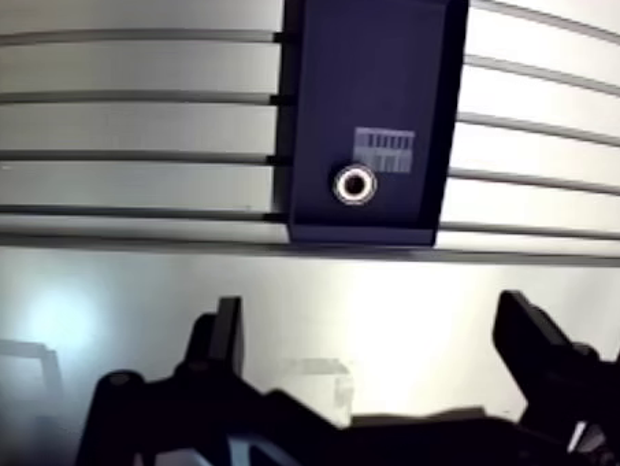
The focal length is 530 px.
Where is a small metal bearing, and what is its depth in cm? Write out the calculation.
Position in the image: (353, 181)
Edge pixels: (334, 185), (377, 185)
Size in pixels = 377 - 334 = 43 px
Actual size ≈ 3.5 cm
Distance = focal length · actual size / size in pixels = 530 · 3.5 / 43 = 43.1 cm
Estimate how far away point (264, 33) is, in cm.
38.7
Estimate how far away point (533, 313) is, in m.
0.14
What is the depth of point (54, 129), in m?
0.40
